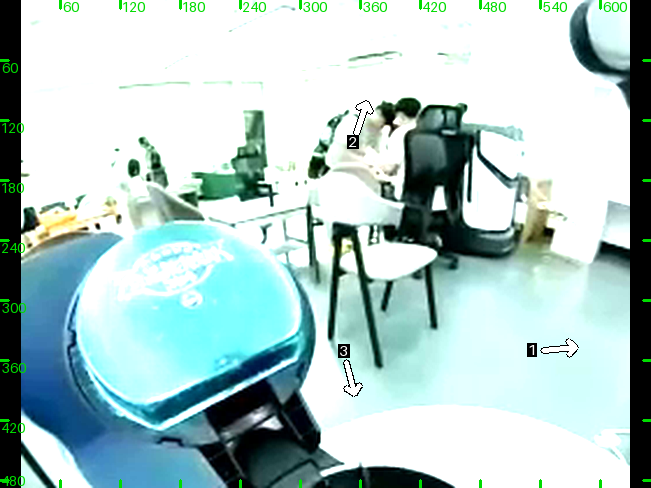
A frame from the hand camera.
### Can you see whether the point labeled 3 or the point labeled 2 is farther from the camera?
Comparing the point labeled 3 with the point labeled 2, the object at greater depth is the point labeled 2.

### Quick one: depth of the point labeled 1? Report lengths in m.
From the viewpoint of this photo, the point labeled 1 is 1.66m away.

